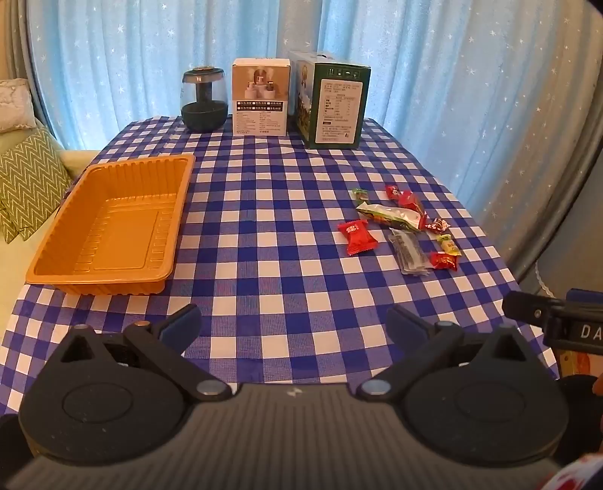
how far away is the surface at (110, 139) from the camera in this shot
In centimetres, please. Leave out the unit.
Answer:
105.4
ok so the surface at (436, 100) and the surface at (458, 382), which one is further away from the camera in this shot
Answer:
surface at (436, 100)
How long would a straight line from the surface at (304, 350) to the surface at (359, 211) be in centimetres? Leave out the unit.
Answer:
24.5
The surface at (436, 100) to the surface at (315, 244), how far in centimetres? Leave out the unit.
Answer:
76.5
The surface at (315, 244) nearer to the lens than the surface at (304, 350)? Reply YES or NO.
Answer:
NO
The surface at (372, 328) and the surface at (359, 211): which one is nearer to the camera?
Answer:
surface at (372, 328)
